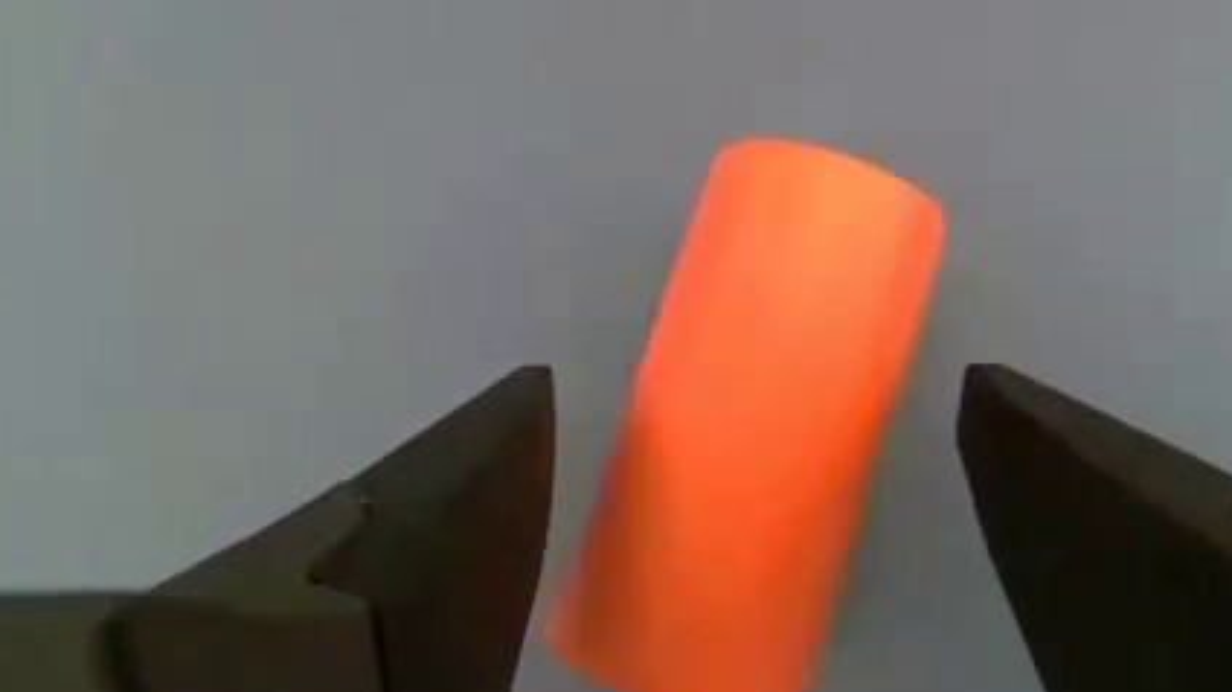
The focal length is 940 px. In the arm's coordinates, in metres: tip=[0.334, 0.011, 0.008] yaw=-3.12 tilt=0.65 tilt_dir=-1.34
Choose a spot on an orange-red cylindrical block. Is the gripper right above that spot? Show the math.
Orange-red cylindrical block: pixel (759, 425)
Going straight down, the gripper lands at: (755, 400)
Error right in the picture ≈ 0.001 m
Error up in the picture ≈ -0.004 m
Picture right, in the arm's axes = (cos(yaw), sin(yaw)) = (cos(-3.12), sin(-3.12)) = (-1.000, -0.022)
Picture up, in the arm's axes = (-sin(yaw), cos(yaw)) = (0.022, -1.000)
Move = error right × picture right + error up × picture up = 0.001 × (-1.000, -0.022) + (-0.004) × (0.022, -1.000) = (-0.001, 0.004) m
Target = tip + move = (0.334, 0.011) + (-0.001, 0.004) = (0.333, 0.015) m
Distance to move = √((-0.001)² + 0.004²) = 0.004 m
Lined up (within 0.02 m)? 0.004 < 0.02, so yes
